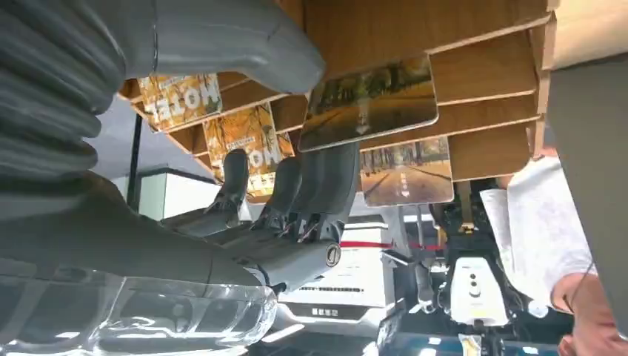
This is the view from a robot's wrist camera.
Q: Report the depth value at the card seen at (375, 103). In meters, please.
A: around 0.136 meters
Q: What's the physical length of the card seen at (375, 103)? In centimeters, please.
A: around 5.7 centimeters
